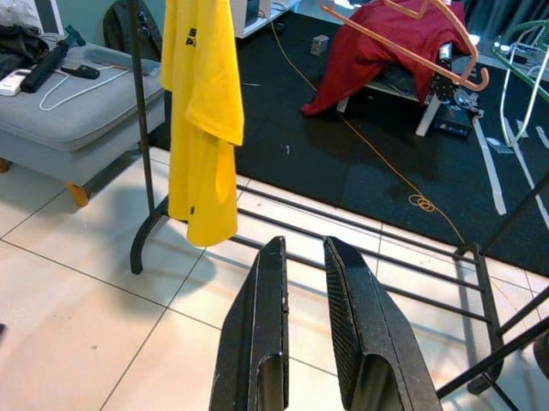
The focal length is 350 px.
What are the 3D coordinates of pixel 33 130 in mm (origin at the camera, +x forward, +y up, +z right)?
(859, 176, -605)

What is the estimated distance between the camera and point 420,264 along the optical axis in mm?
1123

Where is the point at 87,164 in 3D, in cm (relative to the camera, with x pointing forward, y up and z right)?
(96.4, 10.1, -52.6)

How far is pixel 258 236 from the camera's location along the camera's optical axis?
43.89 inches

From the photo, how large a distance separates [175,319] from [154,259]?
0.205 meters

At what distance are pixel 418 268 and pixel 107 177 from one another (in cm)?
109.3

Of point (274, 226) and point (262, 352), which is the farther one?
point (274, 226)

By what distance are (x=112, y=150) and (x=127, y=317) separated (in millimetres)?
494

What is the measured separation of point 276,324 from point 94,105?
1.026m

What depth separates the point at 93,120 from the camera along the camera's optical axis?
90.8 cm

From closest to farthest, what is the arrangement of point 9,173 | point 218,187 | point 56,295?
point 218,187 → point 56,295 → point 9,173

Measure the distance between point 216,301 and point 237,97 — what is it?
0.594 meters

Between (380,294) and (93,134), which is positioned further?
(93,134)

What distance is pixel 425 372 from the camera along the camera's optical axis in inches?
2.68

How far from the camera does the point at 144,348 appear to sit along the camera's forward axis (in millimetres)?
813

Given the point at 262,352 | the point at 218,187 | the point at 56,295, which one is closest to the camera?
the point at 262,352

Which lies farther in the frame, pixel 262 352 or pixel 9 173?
pixel 9 173

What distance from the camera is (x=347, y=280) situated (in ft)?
0.279

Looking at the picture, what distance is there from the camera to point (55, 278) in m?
0.907

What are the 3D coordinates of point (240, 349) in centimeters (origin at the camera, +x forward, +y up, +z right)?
(6.9, -3.0, -0.7)

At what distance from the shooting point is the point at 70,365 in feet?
2.516

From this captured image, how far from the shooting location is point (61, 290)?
2.905 ft

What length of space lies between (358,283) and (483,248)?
46.70 inches
